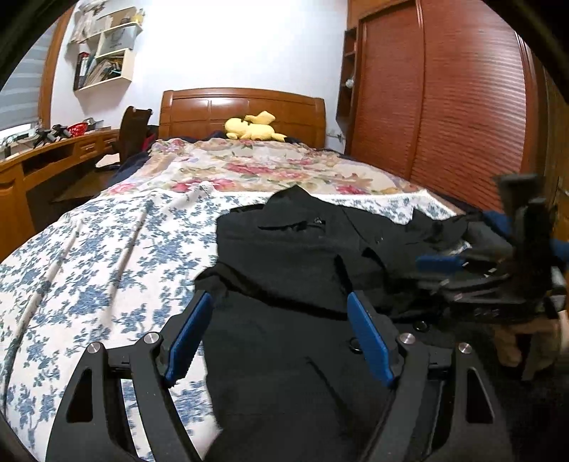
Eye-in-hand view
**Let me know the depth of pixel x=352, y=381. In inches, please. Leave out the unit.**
5.7

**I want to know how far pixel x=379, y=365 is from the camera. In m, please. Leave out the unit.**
0.065

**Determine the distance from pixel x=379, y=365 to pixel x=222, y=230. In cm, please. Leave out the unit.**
32.9

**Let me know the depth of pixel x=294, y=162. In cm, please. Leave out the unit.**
112.2

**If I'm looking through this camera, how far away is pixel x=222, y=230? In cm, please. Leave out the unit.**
36.0

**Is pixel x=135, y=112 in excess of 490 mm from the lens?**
Yes.

